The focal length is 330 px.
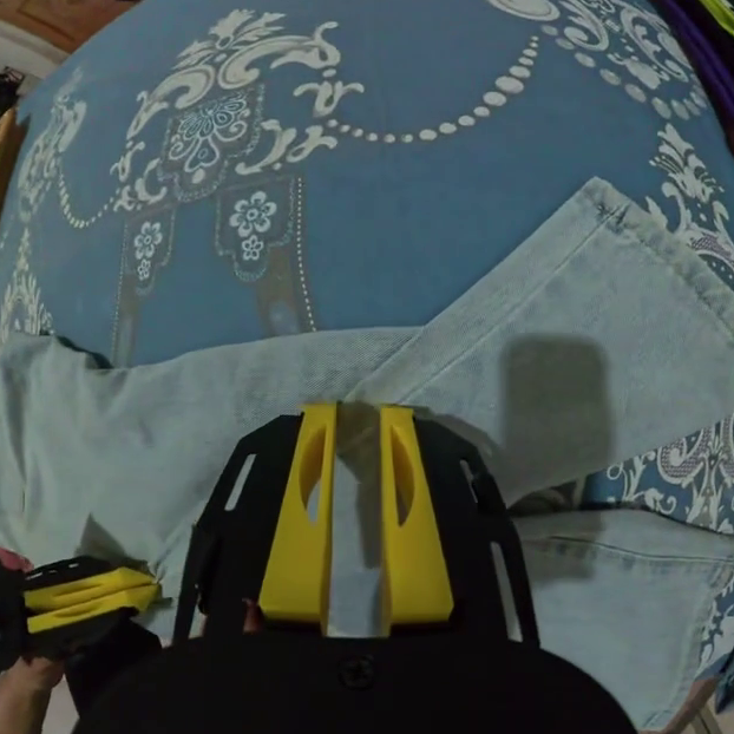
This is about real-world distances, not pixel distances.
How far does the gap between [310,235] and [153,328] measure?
6.60 inches

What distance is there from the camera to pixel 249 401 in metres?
0.23

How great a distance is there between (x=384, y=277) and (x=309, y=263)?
0.184ft

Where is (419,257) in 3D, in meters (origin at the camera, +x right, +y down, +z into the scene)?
(0.035, -0.074, 0.220)

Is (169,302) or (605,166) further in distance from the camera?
(169,302)

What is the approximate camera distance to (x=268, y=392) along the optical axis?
226 millimetres

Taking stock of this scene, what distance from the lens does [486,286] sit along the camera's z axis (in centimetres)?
20.1

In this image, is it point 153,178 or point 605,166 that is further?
point 153,178

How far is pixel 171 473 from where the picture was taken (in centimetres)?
23.9

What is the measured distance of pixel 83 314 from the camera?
300mm

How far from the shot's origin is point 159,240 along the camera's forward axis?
0.27 metres

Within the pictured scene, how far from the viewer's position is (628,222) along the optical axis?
0.581ft

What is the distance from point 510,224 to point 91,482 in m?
0.45

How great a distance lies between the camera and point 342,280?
0.23 meters

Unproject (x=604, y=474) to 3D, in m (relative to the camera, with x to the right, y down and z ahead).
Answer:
(0.165, 0.067, 0.185)

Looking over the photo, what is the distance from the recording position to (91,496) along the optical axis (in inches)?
10.44

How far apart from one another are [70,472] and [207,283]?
0.28 metres

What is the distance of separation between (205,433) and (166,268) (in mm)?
160

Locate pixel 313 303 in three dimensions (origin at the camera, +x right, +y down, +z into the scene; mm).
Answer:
(-38, -46, 235)

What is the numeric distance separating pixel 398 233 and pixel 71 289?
15.39 inches
